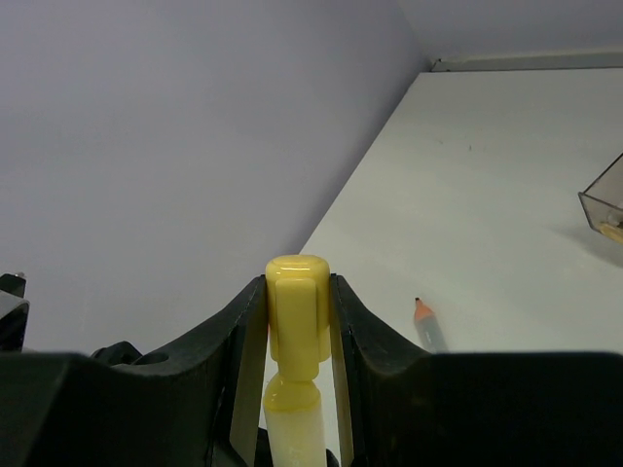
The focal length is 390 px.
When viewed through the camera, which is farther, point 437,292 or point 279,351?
point 437,292

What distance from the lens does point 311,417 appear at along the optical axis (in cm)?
15.7

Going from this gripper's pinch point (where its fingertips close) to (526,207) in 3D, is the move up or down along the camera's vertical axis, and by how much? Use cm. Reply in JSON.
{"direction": "up", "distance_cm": 5.2}

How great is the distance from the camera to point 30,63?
40.4 centimetres

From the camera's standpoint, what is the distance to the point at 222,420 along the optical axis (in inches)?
2.84

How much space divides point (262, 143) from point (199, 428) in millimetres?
543

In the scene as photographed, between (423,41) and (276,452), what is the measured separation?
69.1 centimetres

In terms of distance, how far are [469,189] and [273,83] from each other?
311 mm

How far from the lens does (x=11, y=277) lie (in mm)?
153

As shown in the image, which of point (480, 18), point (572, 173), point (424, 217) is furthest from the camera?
point (480, 18)

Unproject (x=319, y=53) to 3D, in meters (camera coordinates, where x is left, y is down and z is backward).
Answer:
(-0.009, -0.276, -0.576)

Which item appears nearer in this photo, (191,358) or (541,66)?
(191,358)

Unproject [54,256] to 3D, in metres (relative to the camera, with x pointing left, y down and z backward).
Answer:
(0.323, 0.025, -0.474)

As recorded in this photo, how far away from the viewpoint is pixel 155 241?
53.5 cm

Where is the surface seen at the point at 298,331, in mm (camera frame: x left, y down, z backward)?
(6, 35, -140)

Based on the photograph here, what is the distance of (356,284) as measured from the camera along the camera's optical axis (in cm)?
53.2

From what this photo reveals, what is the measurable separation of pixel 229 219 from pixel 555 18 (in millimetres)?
512

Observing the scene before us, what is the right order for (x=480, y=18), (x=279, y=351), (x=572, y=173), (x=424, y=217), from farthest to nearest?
(x=480, y=18) → (x=424, y=217) → (x=572, y=173) → (x=279, y=351)

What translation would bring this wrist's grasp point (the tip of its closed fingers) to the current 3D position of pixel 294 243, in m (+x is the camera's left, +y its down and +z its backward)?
(0.027, -0.006, -0.513)

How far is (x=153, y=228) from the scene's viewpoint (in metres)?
0.527

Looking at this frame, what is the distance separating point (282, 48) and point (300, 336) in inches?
19.90

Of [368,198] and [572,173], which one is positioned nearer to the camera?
[572,173]

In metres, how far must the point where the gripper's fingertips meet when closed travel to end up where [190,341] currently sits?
0.066

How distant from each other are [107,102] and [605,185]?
1.762ft

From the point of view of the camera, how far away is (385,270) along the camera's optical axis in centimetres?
51.3

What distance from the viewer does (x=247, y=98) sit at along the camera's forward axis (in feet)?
1.773

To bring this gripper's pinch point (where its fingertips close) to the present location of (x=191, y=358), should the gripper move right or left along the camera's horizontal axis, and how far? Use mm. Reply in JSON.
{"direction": "left", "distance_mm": 19}
